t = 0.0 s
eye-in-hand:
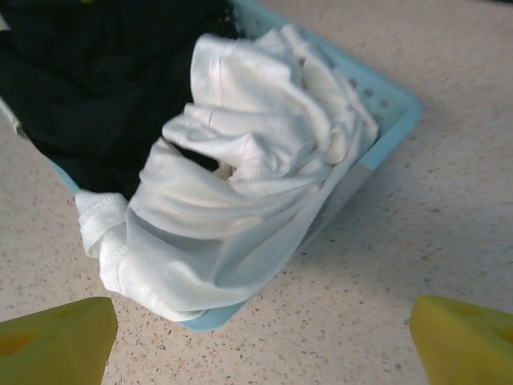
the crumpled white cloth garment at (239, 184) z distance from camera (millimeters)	184
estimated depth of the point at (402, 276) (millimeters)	247
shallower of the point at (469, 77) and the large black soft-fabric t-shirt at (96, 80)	large black soft-fabric t-shirt at (96, 80)
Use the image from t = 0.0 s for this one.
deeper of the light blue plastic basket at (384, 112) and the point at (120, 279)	light blue plastic basket at (384, 112)
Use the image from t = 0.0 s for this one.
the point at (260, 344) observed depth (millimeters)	236
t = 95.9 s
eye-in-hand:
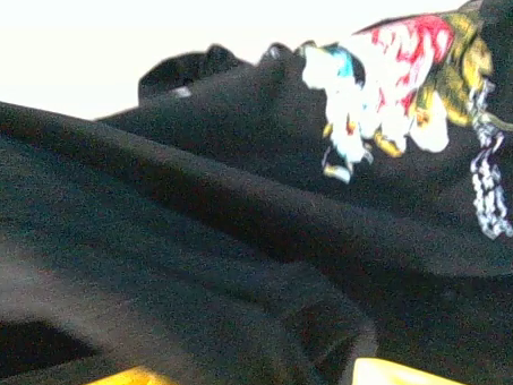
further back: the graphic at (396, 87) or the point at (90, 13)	point at (90, 13)
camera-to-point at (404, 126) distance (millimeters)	270
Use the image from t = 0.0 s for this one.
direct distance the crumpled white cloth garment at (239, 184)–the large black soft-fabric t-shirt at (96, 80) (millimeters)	129
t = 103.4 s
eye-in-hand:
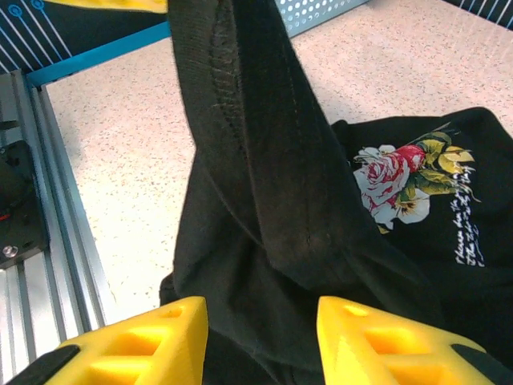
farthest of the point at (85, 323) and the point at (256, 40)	point at (85, 323)
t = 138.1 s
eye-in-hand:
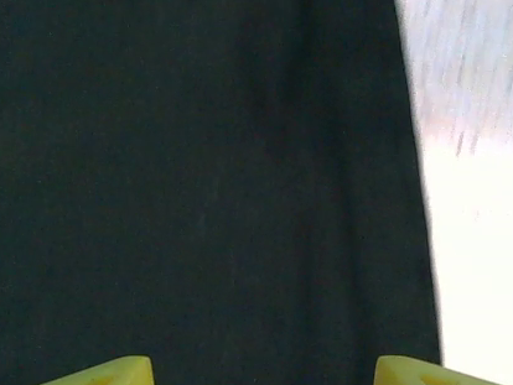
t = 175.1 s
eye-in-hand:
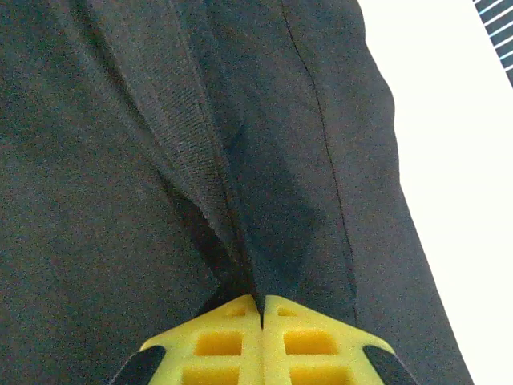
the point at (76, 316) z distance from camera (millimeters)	121
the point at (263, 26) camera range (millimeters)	203
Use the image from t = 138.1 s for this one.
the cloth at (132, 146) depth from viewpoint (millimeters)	256
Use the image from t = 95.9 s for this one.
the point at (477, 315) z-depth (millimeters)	245
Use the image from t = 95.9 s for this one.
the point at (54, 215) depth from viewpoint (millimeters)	81
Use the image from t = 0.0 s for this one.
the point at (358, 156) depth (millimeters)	217
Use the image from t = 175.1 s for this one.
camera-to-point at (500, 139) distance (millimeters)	384
